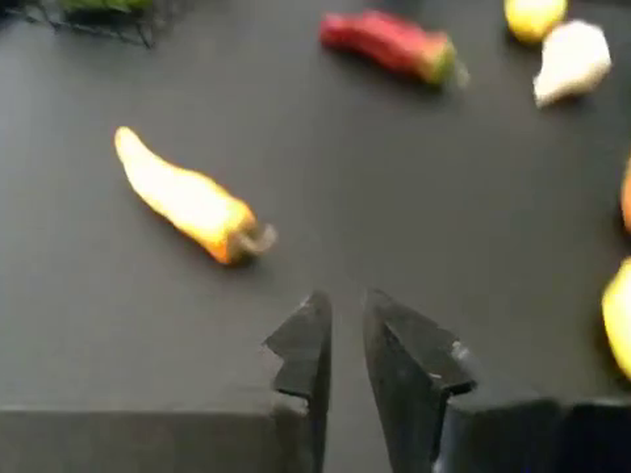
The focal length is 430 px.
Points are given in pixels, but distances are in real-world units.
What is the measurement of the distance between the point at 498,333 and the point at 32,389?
0.821 feet

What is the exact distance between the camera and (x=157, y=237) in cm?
26.7

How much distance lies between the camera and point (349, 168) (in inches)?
12.21

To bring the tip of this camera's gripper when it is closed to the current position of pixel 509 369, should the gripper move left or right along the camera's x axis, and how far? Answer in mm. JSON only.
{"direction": "right", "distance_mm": 97}

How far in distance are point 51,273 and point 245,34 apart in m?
0.28

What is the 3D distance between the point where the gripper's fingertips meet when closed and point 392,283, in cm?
15.3

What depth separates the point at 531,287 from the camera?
0.26 metres

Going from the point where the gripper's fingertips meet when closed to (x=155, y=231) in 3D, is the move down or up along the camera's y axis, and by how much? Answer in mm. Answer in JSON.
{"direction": "up", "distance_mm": 23}

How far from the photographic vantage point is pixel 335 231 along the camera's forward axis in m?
0.28

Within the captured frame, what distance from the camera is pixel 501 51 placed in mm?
410

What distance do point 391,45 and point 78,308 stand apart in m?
0.31

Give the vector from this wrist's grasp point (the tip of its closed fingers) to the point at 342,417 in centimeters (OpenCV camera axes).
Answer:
(0.6, 7.0, 10.1)

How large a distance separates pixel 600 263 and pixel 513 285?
63mm

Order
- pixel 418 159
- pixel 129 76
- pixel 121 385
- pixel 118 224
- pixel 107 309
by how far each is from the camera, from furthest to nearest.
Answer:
pixel 129 76 → pixel 418 159 → pixel 118 224 → pixel 107 309 → pixel 121 385

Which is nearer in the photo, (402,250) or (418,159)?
(402,250)

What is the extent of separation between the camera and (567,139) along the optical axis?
342 millimetres

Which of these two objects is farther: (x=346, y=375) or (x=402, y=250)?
(x=402, y=250)

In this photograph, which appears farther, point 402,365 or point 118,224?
point 118,224

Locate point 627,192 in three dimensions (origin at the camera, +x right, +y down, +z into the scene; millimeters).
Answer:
(201, -28, 279)

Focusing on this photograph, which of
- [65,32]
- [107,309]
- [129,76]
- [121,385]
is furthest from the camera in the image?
[65,32]

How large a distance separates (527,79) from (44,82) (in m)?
0.42

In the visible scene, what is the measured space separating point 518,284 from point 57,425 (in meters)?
0.27

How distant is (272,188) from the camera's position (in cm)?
29.5

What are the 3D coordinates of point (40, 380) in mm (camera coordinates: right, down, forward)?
(-141, 74, 212)

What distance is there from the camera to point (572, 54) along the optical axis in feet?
1.17

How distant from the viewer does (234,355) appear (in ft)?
0.74

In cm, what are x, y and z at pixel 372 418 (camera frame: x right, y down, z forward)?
(2.8, 9.1, 21.1)
